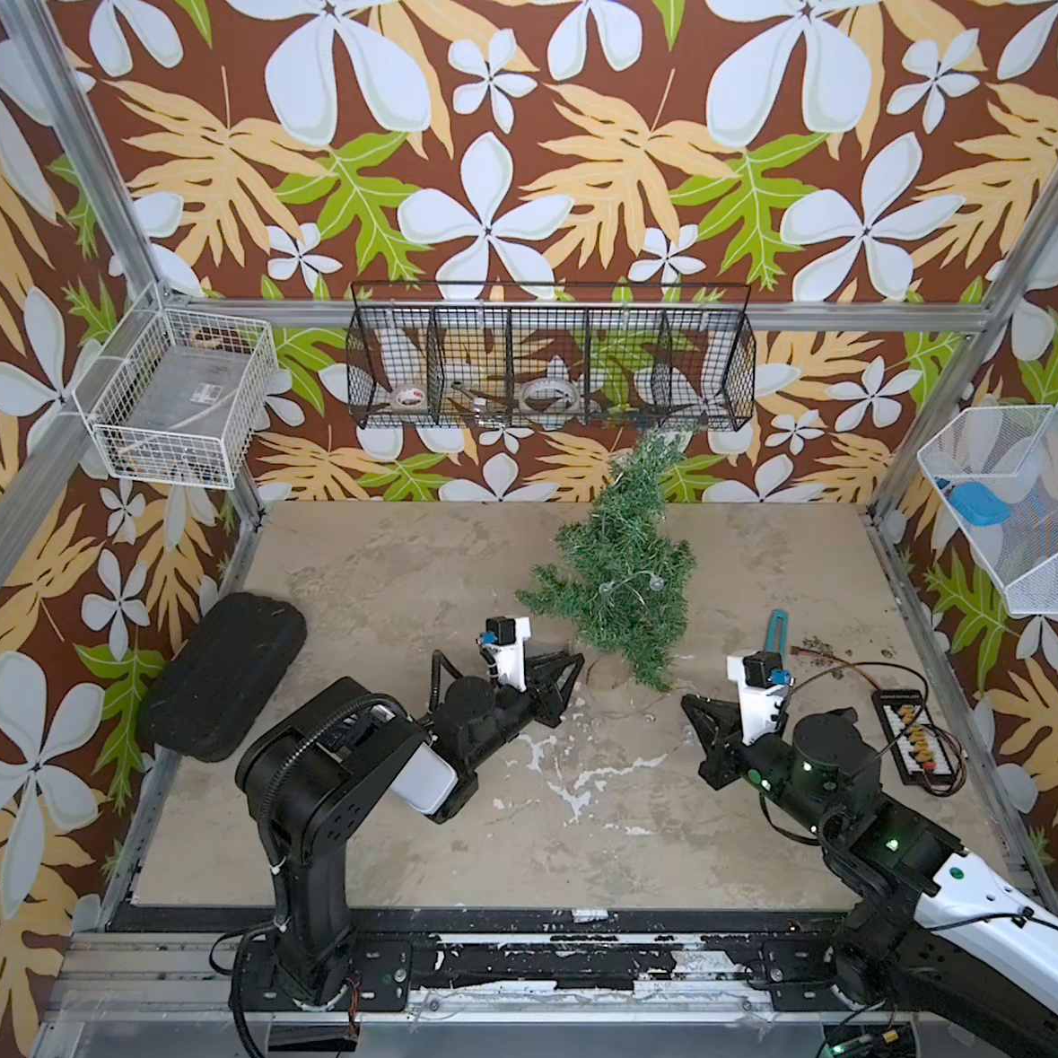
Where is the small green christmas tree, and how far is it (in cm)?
(620, 587), 78.4 cm
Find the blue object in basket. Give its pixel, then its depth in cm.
(975, 501), 88.1 cm
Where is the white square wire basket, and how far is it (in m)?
(180, 395), 0.875 m
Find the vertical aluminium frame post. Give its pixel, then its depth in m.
(980, 342), 0.977 m
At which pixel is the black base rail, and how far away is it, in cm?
(737, 957), 77.2 cm
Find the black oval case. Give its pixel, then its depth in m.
(211, 694), 0.911 m
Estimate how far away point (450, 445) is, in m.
1.175
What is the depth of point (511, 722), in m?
0.799
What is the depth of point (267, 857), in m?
0.530
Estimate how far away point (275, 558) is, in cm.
117.1
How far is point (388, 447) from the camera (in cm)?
117.4
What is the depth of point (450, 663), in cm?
81.8
